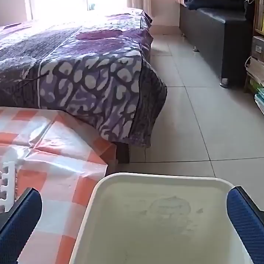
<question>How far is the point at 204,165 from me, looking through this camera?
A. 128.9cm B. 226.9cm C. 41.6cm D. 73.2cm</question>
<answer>D</answer>
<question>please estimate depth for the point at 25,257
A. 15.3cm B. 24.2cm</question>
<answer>B</answer>
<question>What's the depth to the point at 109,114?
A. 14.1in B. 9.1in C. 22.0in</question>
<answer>C</answer>
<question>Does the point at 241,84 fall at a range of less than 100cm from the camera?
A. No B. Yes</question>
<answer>A</answer>
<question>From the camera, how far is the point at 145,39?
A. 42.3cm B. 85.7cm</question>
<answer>B</answer>
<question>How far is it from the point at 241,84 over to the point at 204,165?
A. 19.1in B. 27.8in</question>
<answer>B</answer>
